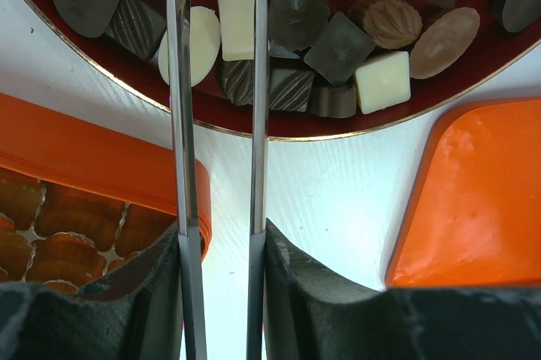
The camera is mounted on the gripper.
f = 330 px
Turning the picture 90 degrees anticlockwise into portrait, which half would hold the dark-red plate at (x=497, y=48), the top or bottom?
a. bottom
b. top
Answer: b.
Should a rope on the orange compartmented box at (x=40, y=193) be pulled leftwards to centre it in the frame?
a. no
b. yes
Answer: a.
